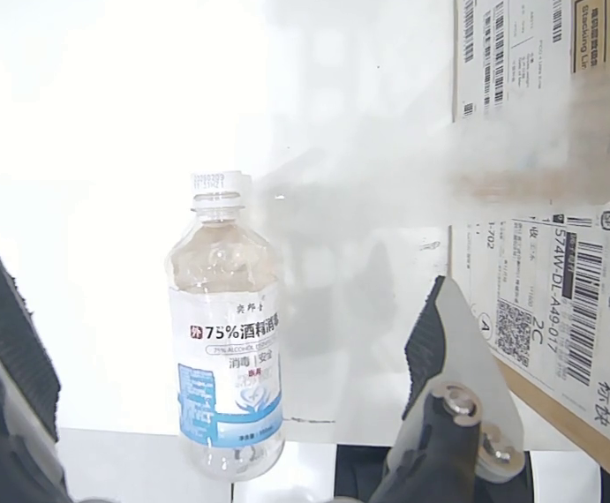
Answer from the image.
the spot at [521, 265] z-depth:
21.5cm
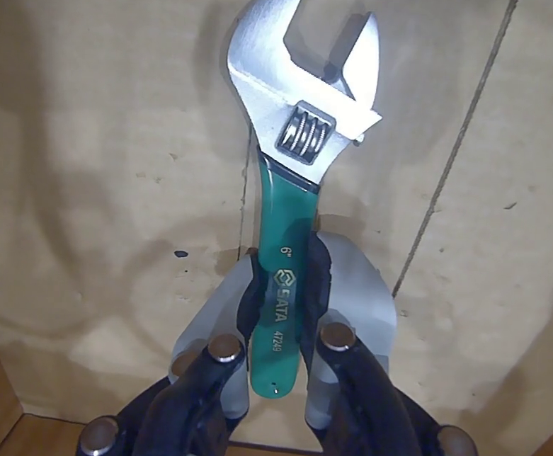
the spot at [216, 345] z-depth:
8.4cm
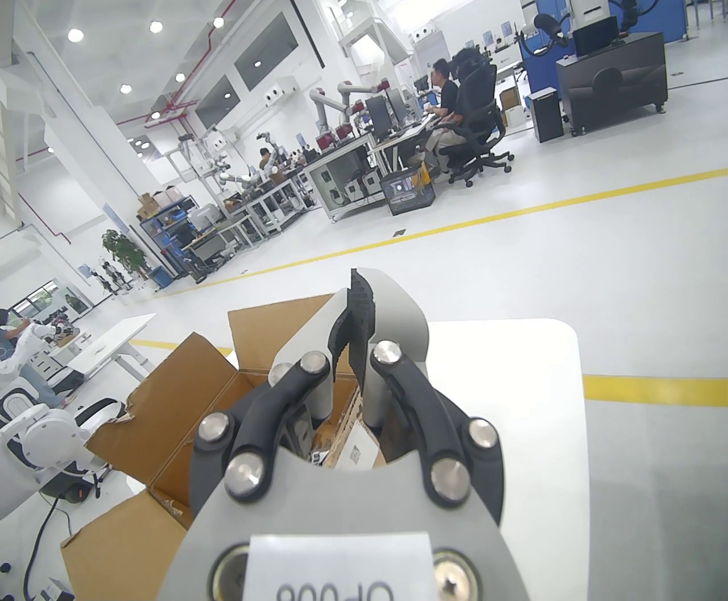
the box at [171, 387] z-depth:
45.2cm
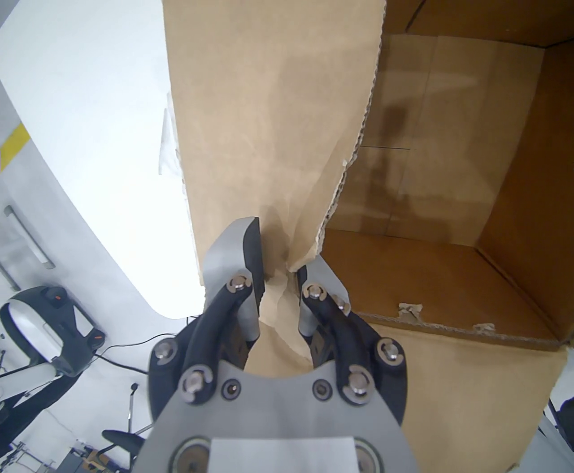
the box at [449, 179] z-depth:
25.5cm
